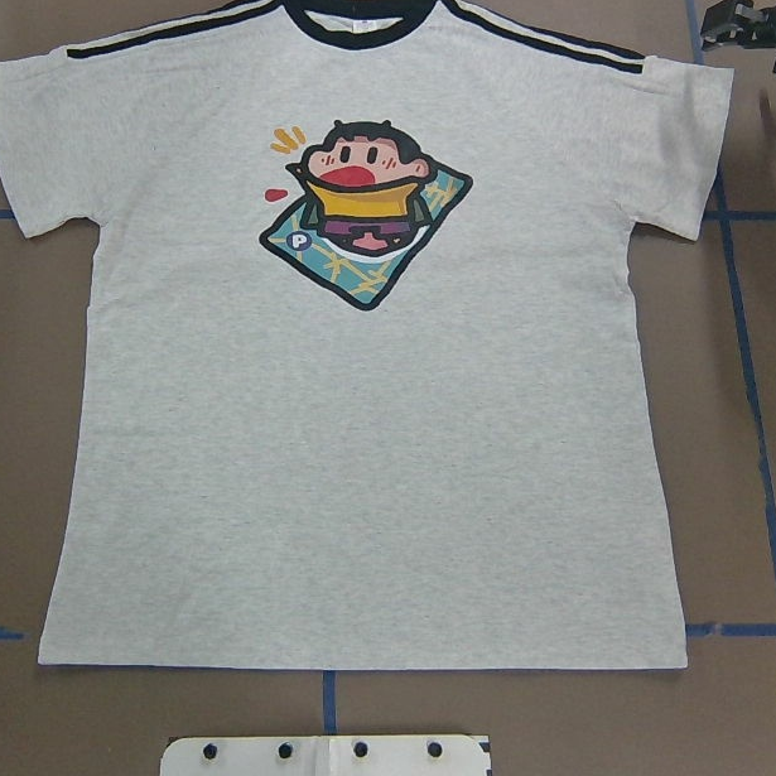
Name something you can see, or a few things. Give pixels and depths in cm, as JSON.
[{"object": "white mounting plate", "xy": [254, 755], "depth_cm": 70.8}]
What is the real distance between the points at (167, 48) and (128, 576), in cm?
55.8
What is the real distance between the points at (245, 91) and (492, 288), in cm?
33.9
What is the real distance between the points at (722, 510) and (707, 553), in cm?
4.1
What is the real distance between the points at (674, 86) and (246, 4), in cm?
47.7
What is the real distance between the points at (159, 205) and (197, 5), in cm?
25.2
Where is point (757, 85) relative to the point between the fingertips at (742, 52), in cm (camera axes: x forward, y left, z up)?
4.0, -3.4, -2.4
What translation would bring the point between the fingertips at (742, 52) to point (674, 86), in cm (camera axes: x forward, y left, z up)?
3.1, 6.0, -2.7
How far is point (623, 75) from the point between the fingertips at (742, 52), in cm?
11.9
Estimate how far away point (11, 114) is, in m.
0.93
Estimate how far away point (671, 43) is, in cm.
98.1
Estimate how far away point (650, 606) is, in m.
0.77
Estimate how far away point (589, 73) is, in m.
0.95
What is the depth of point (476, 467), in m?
0.81
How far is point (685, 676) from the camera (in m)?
0.75
